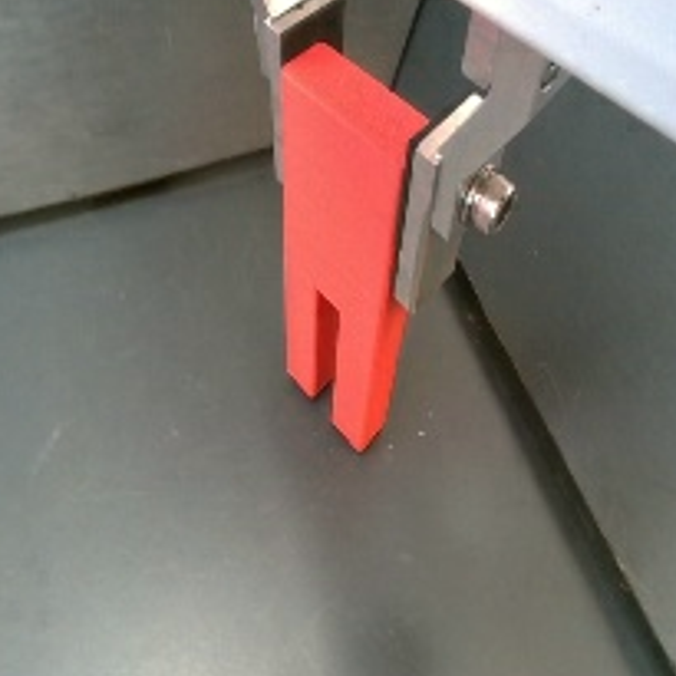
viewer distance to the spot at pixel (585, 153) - 0.202 metres
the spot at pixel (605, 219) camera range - 0.192 metres
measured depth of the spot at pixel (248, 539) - 0.180 metres
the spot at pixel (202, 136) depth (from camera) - 0.250 metres
